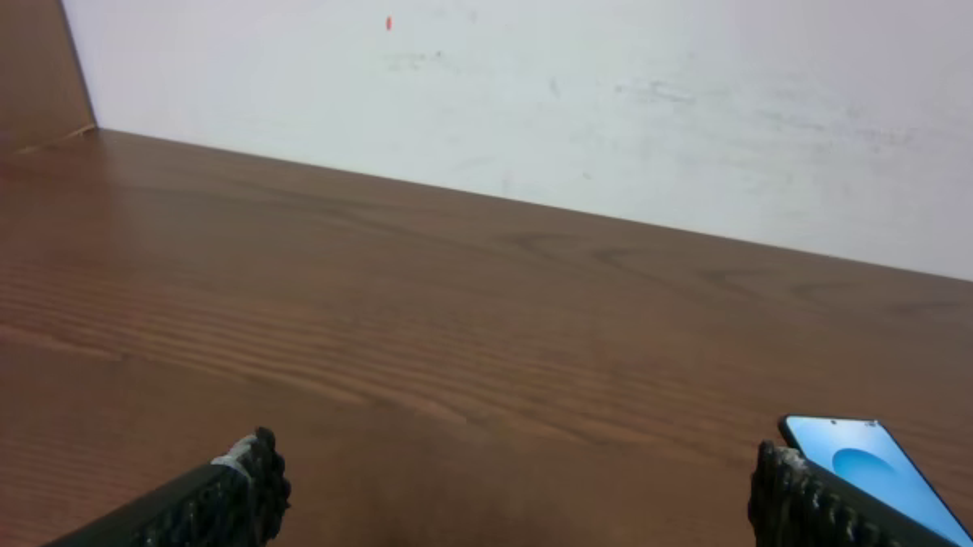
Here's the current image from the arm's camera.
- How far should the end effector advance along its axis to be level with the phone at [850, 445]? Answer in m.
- 0.188 metres
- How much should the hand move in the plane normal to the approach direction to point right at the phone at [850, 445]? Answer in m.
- 0.212 metres right / 0.166 metres down
